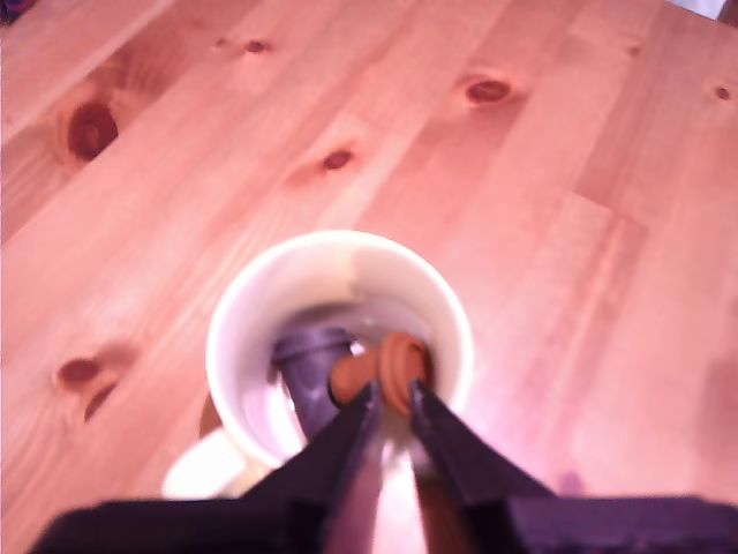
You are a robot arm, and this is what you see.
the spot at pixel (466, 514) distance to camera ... 71mm
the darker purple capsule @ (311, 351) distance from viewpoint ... 200mm
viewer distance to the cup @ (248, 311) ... 176mm
